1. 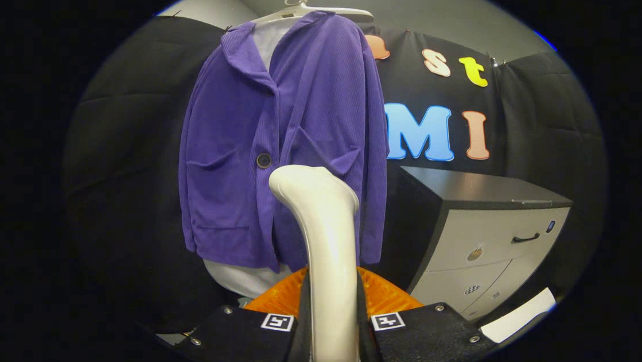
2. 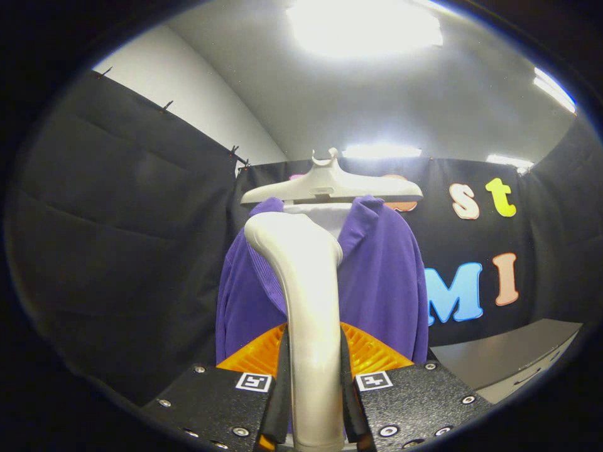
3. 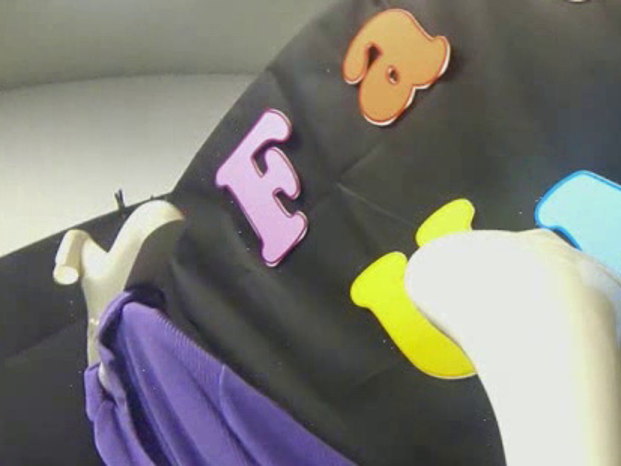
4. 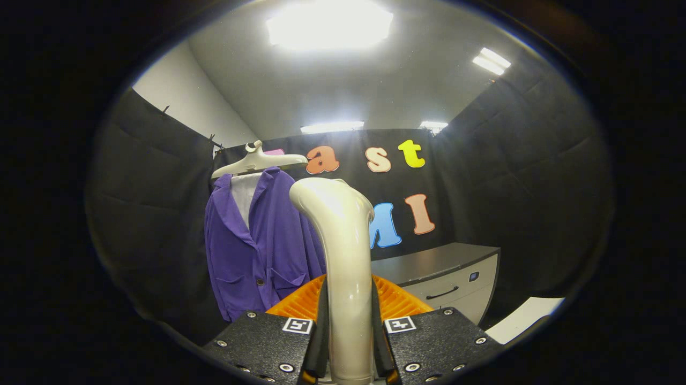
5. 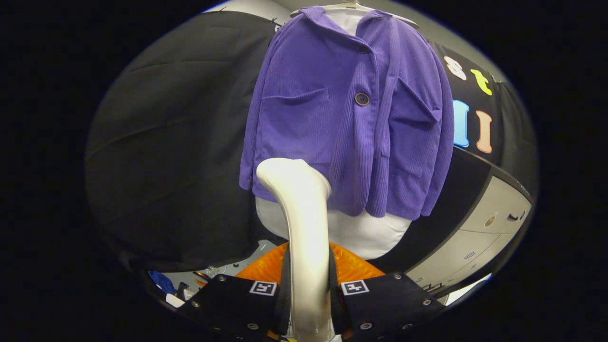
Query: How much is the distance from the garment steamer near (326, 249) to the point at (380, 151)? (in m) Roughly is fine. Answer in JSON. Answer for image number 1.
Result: {"result_m": 0.20}
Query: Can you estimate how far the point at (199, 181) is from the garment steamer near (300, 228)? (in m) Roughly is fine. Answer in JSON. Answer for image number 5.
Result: {"result_m": 0.76}
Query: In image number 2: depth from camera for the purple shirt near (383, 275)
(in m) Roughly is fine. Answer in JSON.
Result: {"result_m": 0.28}
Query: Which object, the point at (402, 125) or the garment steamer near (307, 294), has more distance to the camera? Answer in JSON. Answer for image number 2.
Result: {"result": "point at (402, 125)"}
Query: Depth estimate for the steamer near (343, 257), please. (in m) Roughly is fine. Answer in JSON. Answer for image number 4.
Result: {"result_m": 0.11}
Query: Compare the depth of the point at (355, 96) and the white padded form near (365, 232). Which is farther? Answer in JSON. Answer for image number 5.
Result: {"result": "white padded form near (365, 232)"}
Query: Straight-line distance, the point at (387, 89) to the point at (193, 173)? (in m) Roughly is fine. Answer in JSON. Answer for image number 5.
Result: {"result_m": 0.82}
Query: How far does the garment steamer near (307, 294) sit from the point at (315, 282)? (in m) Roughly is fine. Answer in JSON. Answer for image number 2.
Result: {"result_m": 0.01}
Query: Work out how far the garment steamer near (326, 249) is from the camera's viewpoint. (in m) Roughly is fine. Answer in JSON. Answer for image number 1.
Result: {"result_m": 0.11}
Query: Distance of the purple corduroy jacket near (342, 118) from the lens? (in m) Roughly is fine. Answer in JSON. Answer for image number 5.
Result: {"result_m": 0.20}
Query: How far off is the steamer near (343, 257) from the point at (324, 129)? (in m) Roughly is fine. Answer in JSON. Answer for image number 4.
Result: {"result_m": 3.45}
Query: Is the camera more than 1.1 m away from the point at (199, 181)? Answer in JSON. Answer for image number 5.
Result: {"result": false}
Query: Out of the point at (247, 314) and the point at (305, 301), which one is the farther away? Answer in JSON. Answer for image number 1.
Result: {"result": "point at (305, 301)"}
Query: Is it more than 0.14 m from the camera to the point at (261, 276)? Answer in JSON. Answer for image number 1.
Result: {"result": true}
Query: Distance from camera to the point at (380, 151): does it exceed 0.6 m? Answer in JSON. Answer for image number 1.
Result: {"result": false}
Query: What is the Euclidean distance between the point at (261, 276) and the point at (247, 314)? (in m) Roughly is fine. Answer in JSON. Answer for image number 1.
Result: {"result_m": 0.26}
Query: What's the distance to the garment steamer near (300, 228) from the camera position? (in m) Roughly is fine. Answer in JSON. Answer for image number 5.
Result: {"result_m": 0.11}
